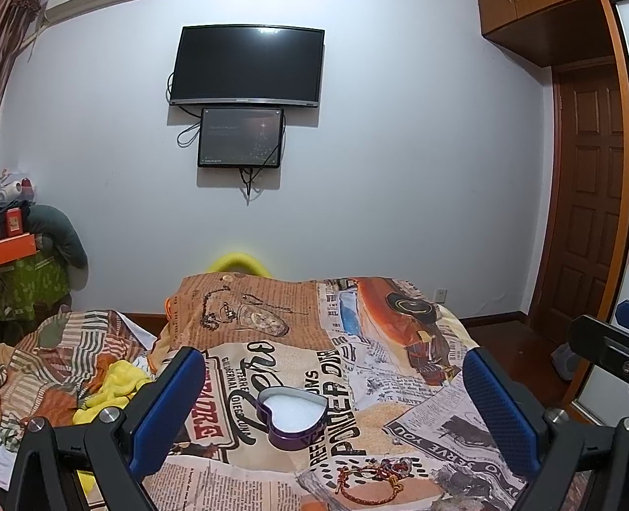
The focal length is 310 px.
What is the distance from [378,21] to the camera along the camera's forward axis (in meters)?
1.348

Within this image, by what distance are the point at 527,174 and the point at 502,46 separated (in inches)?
38.01

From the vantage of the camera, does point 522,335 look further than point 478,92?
Yes

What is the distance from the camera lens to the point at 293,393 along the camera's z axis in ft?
1.384

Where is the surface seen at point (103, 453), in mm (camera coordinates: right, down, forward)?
(-53, 47, 49)

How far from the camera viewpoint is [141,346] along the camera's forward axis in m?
0.877

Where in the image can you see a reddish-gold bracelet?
(370, 488)

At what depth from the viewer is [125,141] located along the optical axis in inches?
50.83

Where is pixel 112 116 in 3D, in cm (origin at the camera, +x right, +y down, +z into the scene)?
(-107.5, -73.4, 124.0)

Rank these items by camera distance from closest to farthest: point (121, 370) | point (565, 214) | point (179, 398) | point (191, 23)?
point (179, 398), point (121, 370), point (191, 23), point (565, 214)

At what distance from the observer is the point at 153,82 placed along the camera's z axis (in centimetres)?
124.5

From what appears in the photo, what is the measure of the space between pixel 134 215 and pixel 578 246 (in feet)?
8.761

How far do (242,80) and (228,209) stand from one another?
0.644m

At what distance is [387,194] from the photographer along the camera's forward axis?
161.0 centimetres

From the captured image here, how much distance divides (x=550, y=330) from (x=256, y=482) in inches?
88.83

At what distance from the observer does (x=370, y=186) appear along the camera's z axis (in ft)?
5.191

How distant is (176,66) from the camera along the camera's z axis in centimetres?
118.2

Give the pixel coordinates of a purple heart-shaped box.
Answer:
[292,415]

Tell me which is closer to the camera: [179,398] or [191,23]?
[179,398]
